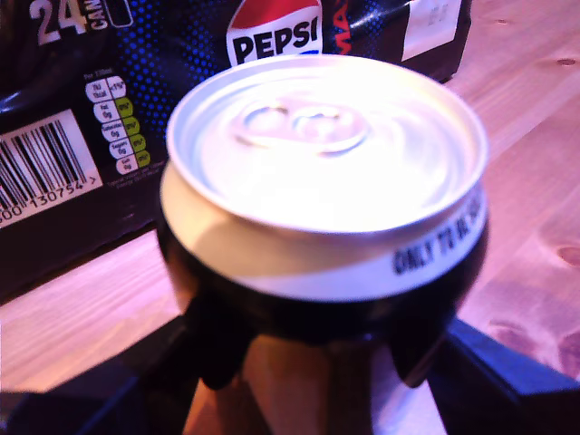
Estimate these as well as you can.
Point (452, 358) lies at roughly 4 inches from the camera.
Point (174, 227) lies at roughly 3 inches from the camera.
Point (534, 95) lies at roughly 13 inches from the camera.
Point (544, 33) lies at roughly 16 inches from the camera.
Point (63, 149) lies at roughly 6 inches from the camera.
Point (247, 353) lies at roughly 3 inches from the camera.
